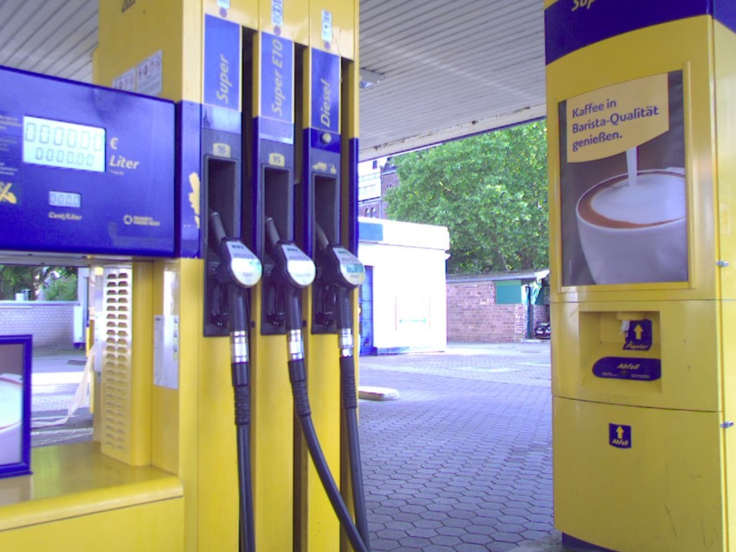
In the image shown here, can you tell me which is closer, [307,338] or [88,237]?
[88,237]

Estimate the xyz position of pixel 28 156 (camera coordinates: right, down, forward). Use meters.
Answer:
(-0.60, -0.20, 1.18)

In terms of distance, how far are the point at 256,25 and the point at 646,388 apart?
14.6 meters

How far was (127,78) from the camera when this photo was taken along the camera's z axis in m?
1.33

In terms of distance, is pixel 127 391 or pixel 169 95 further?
pixel 127 391

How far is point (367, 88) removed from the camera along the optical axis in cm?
177

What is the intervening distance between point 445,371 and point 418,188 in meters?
24.0

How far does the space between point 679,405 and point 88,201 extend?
11.9 metres

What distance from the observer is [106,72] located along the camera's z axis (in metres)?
1.31

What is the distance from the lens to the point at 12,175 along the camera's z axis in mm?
1368

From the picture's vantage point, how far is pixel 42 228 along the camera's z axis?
46.2 inches

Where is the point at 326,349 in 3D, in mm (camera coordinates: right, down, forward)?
(-659, 1122, 10835)

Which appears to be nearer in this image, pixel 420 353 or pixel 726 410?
pixel 726 410

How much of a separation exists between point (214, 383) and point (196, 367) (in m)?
4.86

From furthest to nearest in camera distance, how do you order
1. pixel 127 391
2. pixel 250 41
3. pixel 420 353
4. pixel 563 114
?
pixel 420 353 → pixel 127 391 → pixel 563 114 → pixel 250 41

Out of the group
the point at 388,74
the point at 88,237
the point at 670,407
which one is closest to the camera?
the point at 88,237

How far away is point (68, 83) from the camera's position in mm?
1240

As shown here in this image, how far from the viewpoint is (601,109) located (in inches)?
146

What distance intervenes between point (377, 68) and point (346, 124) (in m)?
0.19

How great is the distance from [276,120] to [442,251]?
80.9 feet

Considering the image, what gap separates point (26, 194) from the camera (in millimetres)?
1358

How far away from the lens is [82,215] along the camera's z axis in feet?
4.04

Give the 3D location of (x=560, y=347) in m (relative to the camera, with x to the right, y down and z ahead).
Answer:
(1.05, 0.38, 3.90)
